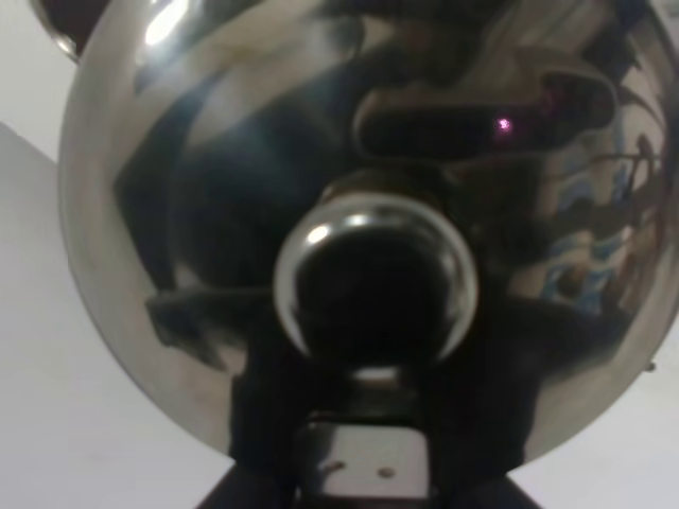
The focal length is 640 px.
Less than 20 cm between the lens and the surface at (15,224)?
Answer: nope
The surface at (44,492): more than 70 cm from the lens or not?
Answer: nope
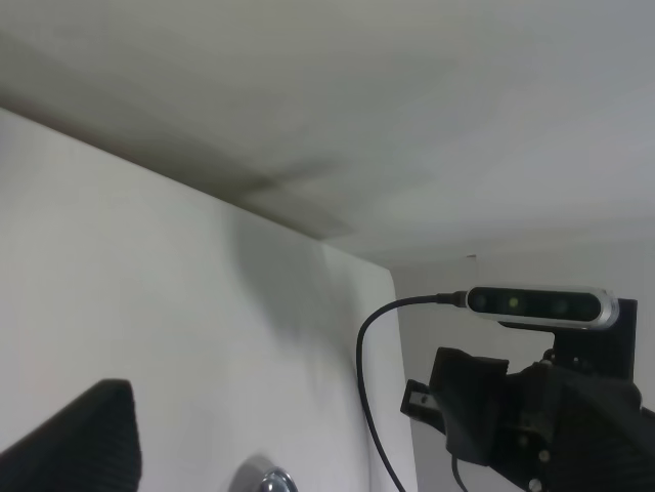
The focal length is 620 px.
Less than 50 cm between the lens and the surface at (449,275)?
Answer: nope
The surface at (402,283): more than 36 cm from the lens or not?
Answer: yep
